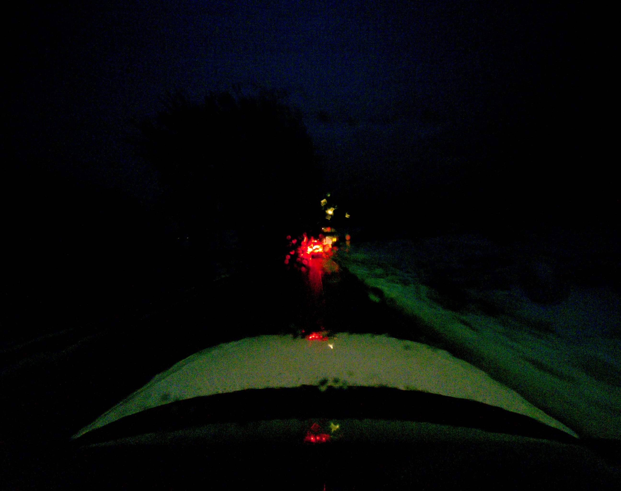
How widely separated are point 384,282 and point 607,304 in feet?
16.8

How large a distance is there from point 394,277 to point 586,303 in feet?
17.0

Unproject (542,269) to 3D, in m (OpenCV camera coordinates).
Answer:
(9.42, 1.04, 9.62)

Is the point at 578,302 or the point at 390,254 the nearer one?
the point at 578,302

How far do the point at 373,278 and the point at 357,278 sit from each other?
0.69 meters

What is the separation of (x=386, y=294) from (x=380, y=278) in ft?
9.10

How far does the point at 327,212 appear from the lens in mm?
49956

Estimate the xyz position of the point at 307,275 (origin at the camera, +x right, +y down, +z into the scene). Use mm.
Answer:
(-376, 1470, 11116)

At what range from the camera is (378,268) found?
14.5 metres

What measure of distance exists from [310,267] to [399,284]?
765 centimetres

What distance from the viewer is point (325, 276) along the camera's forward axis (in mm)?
10554

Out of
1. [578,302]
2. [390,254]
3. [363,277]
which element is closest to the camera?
[578,302]

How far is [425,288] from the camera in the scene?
7.17m

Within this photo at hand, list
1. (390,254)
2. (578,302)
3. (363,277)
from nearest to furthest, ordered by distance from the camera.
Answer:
1. (578,302)
2. (363,277)
3. (390,254)

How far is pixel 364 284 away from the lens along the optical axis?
27.0 ft

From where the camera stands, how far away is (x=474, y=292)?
7.20 meters

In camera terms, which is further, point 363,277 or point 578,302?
point 363,277

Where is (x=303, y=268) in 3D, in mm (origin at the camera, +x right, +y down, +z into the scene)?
(-694, 1488, 14640)

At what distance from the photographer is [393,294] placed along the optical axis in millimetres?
6226

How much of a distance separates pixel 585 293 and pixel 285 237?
153 ft

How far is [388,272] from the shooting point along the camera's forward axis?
37.8ft

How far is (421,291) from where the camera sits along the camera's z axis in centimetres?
682
